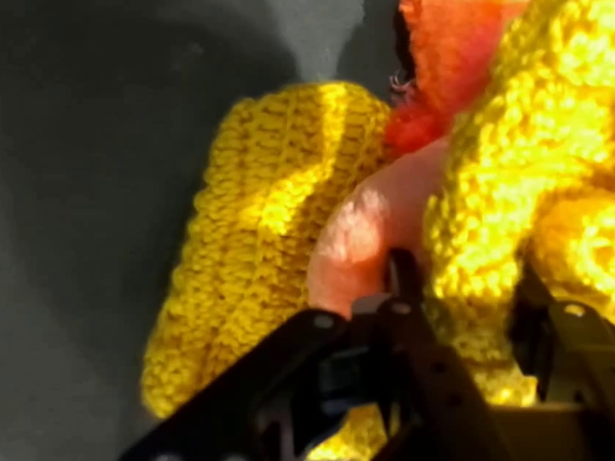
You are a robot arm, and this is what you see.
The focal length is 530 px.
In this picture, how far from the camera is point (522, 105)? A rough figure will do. Point (522, 105) sits about 12 cm away.
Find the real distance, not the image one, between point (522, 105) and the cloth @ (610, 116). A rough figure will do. I'd say 2 cm.
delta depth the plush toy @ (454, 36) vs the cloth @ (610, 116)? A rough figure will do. by 6 cm
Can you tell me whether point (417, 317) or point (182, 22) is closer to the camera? Going with point (417, 317).
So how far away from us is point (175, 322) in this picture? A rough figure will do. It's about 19 cm away.
